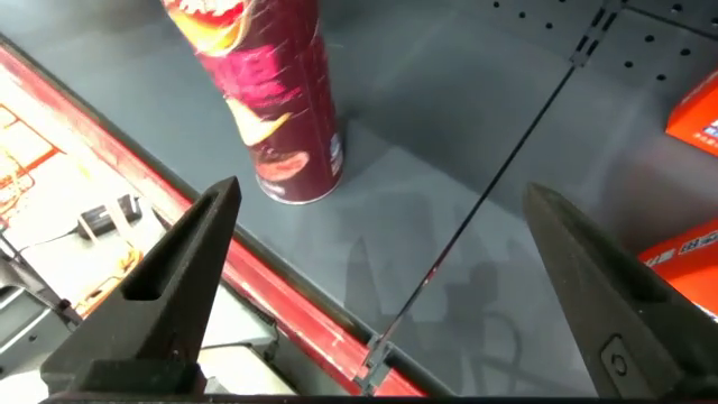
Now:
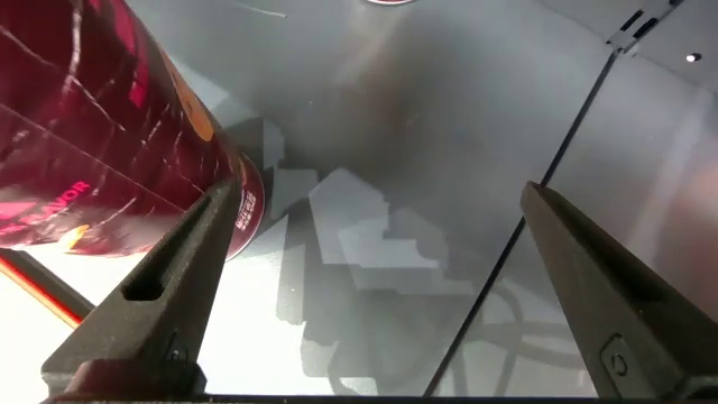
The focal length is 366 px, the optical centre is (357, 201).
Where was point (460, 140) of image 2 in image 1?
[457, 122]
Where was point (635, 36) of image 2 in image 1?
[587, 54]
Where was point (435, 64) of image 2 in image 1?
[441, 75]
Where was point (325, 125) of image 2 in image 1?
[363, 111]
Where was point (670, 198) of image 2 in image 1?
[614, 160]
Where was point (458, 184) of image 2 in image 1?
[454, 149]
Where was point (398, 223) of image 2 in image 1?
[411, 171]
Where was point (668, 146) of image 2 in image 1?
[613, 126]
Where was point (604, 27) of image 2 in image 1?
[563, 49]
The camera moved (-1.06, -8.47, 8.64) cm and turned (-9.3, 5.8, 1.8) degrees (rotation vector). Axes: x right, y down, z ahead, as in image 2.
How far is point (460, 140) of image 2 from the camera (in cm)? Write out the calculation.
Same point in image 1: (457, 122)
Lens distortion: small
Without the rotation = (457, 122) rotated by (9.3, -5.8, -1.8) degrees = (419, 57)
Parallax in y = 57 − 140 = -83 px
Pixels from centre = 57 − 201 = -144 px
Depth = (focal length × move down − pixels from centre × move ahead) ÷ parallax = (366 × (-8.47) − (-144) × 8.64) ÷ (-83) = (-3100.02 − (-1244.16)) ÷ (-83) = -1855.86 ÷ (-83) = 22.4 cm
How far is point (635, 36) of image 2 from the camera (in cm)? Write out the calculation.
Same point in image 1: (587, 54)
Lens distortion: small
Without the rotation = (587, 54) rotated by (9.3, -5.8, -1.8) degrees = (549, -16)
Parallax in x = 549 − 635 = -86 px
Pixels from centre = 549 − 357 = 192 px
Depth = (focal length × move right − pixels from centre × move ahead) ÷ parallax = (366 × (-1.06) − 192 × 8.64) ÷ (-86) = (-387.96 − 1658.88) ÷ (-86) = -2046.84 ÷ (-86) = 23.8 cm
